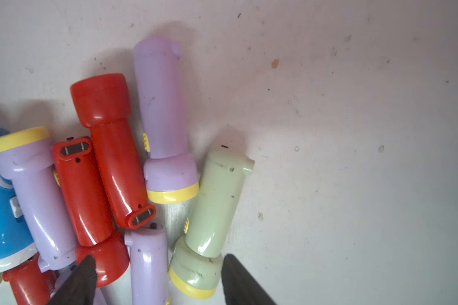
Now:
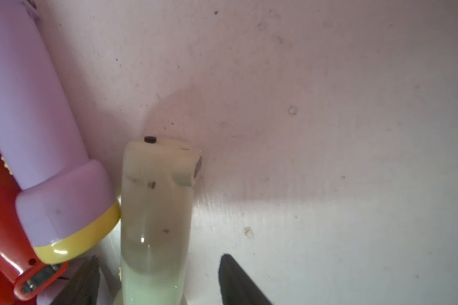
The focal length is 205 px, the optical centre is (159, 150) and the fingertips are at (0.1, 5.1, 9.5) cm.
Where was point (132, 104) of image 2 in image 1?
[212, 125]
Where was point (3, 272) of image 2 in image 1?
[116, 210]
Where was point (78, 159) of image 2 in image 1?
[186, 150]
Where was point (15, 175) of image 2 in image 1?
[149, 150]
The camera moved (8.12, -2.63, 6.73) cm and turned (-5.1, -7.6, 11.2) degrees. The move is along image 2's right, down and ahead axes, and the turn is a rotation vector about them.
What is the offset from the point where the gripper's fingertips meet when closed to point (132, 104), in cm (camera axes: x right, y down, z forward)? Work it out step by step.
Same point in image 1: (212, 125)
Lens distortion: small
Without the rotation = (212, 125) rotated by (5.1, 7.6, -11.2) degrees = (235, 92)
Shift in x = 235 − 132 = 103 px
Pixels from centre = 235 − 159 = 76 px
Depth = (focal length × move right − pixels from centre × move ahead) ÷ shift = (205 × 8.12 − 76 × 6.73) ÷ 103 = (1664.6 − 511.48) ÷ 103 = 1153.12 ÷ 103 = 11.2 cm
Right of the camera ≈ -1.5 cm
Down from the camera ≈ -2.3 cm
Offset = (right, down, depth) − fingertips = (-1.5, -2.3, 11.2) − (0.1, 5.1, 9.5) = (-1.6, -7.4, 1.7) cm
Is that point where the fingertips would close? no
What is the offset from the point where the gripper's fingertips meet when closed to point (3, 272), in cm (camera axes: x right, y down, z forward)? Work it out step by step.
Same point in image 1: (116, 210)
Lens distortion: small
Without the rotation = (116, 210) rotated by (5.1, 7.6, -11.2) degrees = (154, 194)
Shift in x = 154 − 3 = 151 px
Pixels from centre = 154 − 159 = -5 px
Depth = (focal length × move right − pixels from centre × move ahead) ÷ shift = (205 × 8.12 − (-5) × 6.73) ÷ 151 = (1664.6 − (-33.65)) ÷ 151 = 1698.25 ÷ 151 = 11.2 cm
Right of the camera ≈ -8.5 cm
Down from the camera ≈ 6.2 cm
Offset = (right, down, depth) − fingertips = (-8.5, 6.2, 11.2) − (0.1, 5.1, 9.5) = (-8.6, 1.1, 1.7) cm
Is that point where the fingertips would close? no
